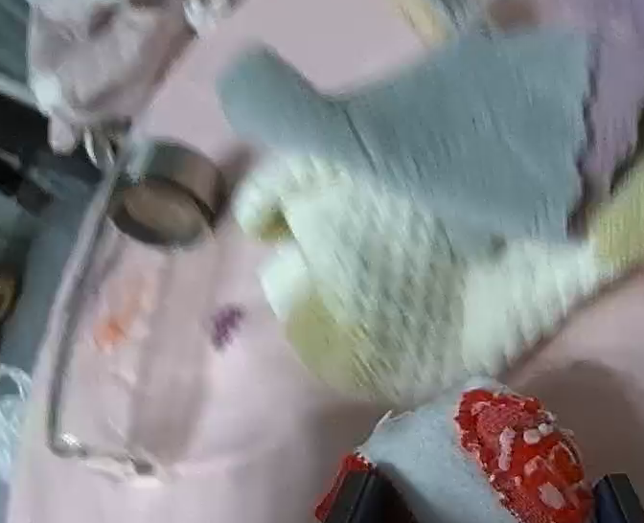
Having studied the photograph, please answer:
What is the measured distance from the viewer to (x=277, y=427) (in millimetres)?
218

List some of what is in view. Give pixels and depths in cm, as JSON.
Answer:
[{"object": "grey sock", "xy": [452, 130], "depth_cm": 15.5}, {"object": "metal tin", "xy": [167, 198], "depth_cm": 30.8}]

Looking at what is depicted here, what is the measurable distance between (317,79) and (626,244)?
0.24 m

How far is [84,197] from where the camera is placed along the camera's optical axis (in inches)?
74.64

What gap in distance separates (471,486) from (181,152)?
0.25 metres

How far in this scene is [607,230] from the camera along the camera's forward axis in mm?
134

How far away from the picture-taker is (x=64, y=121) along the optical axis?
1.851 feet

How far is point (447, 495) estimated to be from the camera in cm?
10.1

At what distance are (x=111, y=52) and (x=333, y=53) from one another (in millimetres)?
275

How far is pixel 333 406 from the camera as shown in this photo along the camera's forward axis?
203mm

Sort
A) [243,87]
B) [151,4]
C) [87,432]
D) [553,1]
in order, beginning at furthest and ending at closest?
[151,4] > [87,432] > [553,1] > [243,87]

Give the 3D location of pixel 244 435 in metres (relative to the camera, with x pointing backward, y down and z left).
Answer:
(-0.229, 0.068, 0.033)

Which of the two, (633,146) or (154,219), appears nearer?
(633,146)

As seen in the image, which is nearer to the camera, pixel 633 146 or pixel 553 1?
pixel 633 146

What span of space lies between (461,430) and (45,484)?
0.33m

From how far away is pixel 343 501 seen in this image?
9.8 cm

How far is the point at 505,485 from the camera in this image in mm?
97

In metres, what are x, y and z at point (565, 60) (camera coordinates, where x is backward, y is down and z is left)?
(-0.157, -0.061, -0.068)
